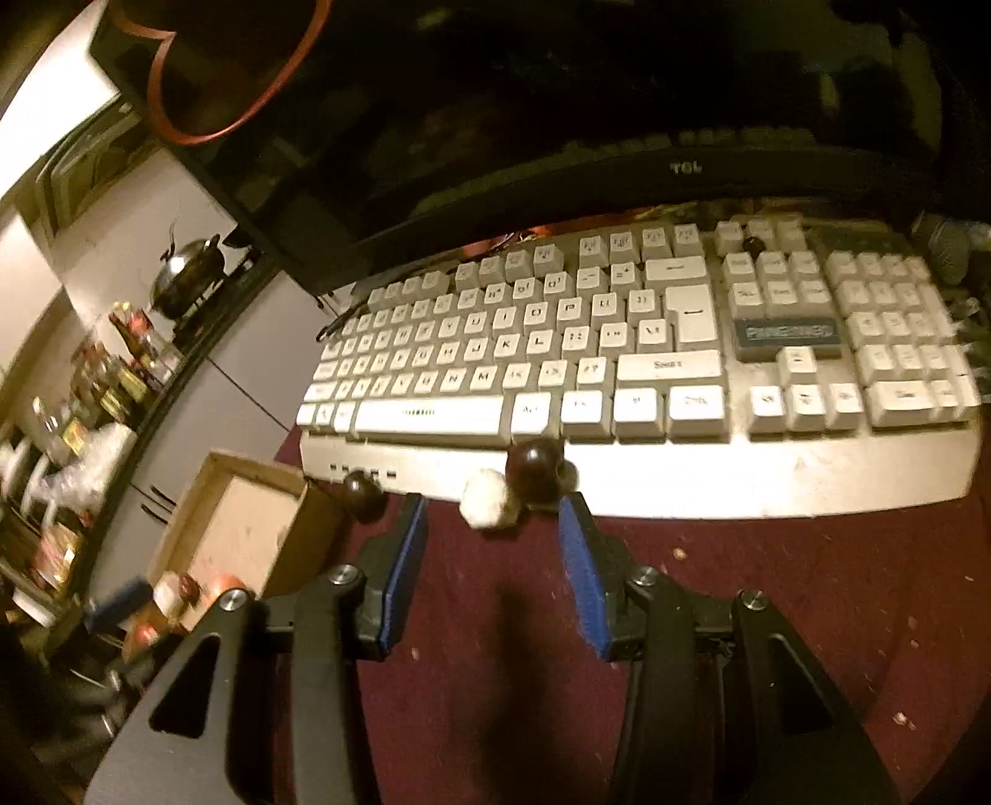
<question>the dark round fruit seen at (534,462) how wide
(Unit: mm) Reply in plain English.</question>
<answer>Around 22 mm across.</answer>
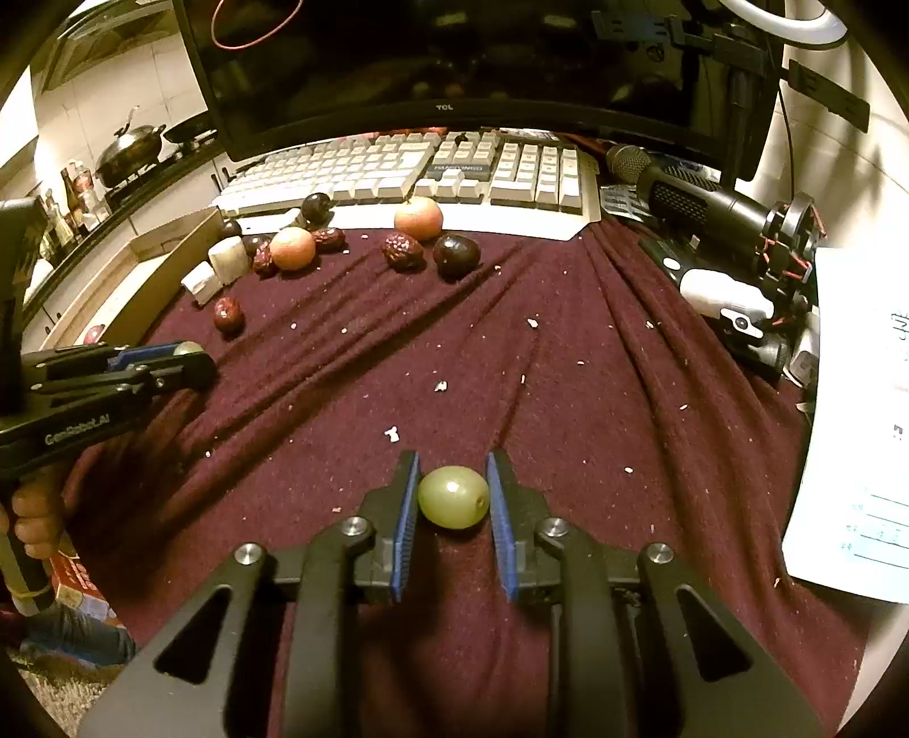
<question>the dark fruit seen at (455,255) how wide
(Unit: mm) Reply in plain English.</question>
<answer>Around 28 mm across.</answer>
